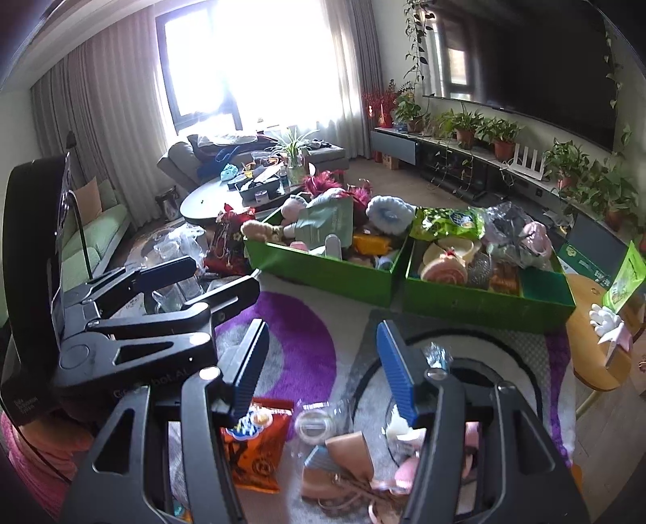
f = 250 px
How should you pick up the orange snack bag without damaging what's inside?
Pinch it gently by its sealed edge so that you don't crush the contents.
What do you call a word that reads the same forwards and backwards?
It's called a palindrome.
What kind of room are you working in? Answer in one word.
Lounge
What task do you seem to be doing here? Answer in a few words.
Sorting items into green boxes
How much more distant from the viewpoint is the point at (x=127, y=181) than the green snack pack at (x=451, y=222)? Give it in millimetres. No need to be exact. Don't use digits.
one thousand four hundred twenty-one millimetres
